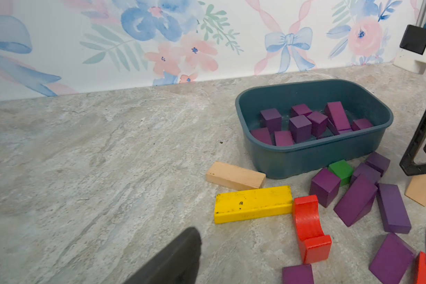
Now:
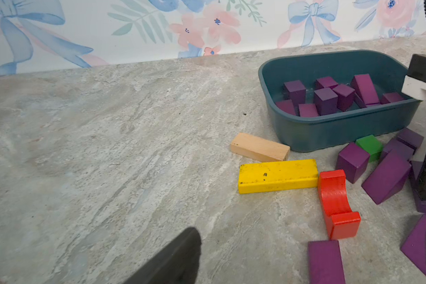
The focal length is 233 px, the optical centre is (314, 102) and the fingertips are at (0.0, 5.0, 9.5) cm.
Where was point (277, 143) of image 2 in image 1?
[253, 171]
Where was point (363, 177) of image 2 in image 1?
[335, 201]
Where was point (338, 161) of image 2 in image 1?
[311, 186]
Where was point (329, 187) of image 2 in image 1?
[302, 213]
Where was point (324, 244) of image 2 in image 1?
[298, 269]
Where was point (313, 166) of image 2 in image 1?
[288, 192]
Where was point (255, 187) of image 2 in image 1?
[231, 216]
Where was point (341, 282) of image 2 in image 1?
out of view
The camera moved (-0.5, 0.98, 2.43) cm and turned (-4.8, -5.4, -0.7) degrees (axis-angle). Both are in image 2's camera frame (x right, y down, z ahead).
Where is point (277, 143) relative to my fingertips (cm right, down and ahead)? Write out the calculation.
Match in image 1: (253, 171)
Lens distortion: small
With the camera's turn undone = (253, 171) rotated by (4.8, 5.4, 0.7) degrees = (276, 149)
Disparity in y = 149 - 143 = 6 px, too small to triangulate
Depth ≈ 30.3 cm
Right of the camera ≈ -4.8 cm
Down from the camera ≈ 4.9 cm
From the fingertips = (right, down, depth) - fingertips = (-4.8, 4.9, 30.3) - (0.0, 5.0, 9.5) = (-4.8, -0.1, 20.8) cm
Between the fingers? no
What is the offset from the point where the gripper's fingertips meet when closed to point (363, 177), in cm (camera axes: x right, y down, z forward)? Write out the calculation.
Match in image 1: (335, 201)
Lens distortion: small
With the camera's turn undone = (335, 201) rotated by (4.8, 5.4, 0.7) degrees = (355, 180)
Disparity in x = 355 - 363 = -8 px, too small to triangulate
Depth ≈ 29.0 cm
Right of the camera ≈ 6.1 cm
Down from the camera ≈ 8.7 cm
From the fingertips = (right, down, depth) - fingertips = (6.1, 8.7, 29.0) - (0.0, 5.0, 9.5) = (6.1, 3.7, 19.5) cm
Between the fingers? no
